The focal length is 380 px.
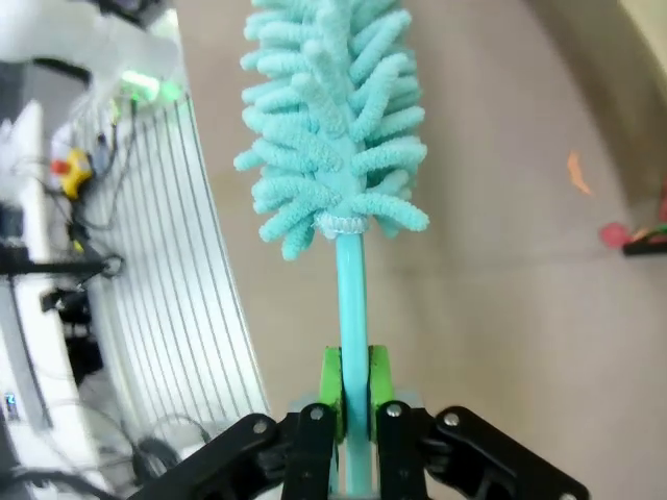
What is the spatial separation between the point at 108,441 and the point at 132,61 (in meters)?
0.774

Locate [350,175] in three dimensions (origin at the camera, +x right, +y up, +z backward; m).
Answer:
(0.006, 0.027, -0.120)

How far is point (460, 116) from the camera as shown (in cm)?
32.8

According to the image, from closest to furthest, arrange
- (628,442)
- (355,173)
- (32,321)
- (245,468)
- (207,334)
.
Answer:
(245,468) → (355,173) → (628,442) → (207,334) → (32,321)

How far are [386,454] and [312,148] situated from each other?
0.307 feet

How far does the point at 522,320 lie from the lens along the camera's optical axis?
1.020ft

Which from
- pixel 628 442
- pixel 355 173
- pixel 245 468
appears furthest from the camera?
pixel 628 442

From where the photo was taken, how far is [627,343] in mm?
272

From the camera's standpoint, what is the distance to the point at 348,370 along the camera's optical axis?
0.417 ft

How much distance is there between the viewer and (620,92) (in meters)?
0.267

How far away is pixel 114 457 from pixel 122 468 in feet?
0.100

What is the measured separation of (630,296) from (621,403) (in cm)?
10.7

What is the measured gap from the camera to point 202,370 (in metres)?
0.600

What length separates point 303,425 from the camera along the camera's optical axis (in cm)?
9.9

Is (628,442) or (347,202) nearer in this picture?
(347,202)

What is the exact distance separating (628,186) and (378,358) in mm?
315

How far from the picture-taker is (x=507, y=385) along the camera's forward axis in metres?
0.314

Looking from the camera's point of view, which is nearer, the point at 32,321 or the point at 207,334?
the point at 207,334

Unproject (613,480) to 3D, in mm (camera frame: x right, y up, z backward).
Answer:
(298, -235, -265)

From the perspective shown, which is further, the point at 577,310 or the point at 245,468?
the point at 577,310

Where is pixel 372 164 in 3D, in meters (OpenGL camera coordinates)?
(0.013, 0.031, -0.119)

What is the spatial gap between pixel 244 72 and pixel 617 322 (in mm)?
488

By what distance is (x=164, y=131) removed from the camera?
0.633 meters
